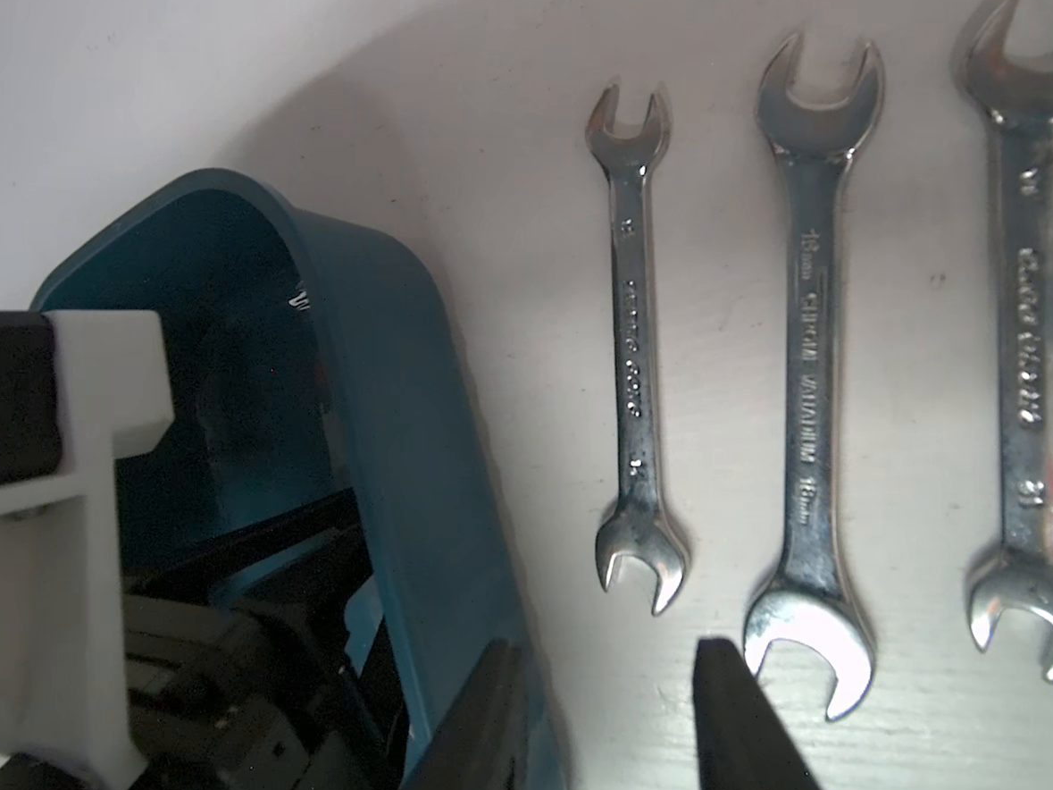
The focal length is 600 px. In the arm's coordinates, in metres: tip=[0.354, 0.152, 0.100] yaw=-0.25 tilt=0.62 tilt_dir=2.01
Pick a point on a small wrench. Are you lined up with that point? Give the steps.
Small wrench: pixel (639, 533)
Going straight down, the gripper lands at: (727, 513)
Offset right in the image ≈ -0.027 m
Offset up in the image ≈ -0.008 m
Image right, in the arm's axes = (cos(yaw), sin(yaw)) = (cos(-0.25), sin(-0.25)) = (0.969, -0.247)
Image up, in the arm's axes = (-sin(yaw), cos(yaw)) = (0.247, 0.969)
Move = offset right × image right + offset up × image up = -0.027 × (0.969, -0.247) + (-0.008) × (0.247, 0.969) = (-0.028, -0.001) m
New position = tip + move = (0.354, 0.152) + (-0.028, -0.001) = (0.326, 0.151) m
Length of the move = √((-0.028)² + (-0.001)²) = 0.028 m
Lined up (within 0.02 m)? 0.028 ≥ 0.02, so no
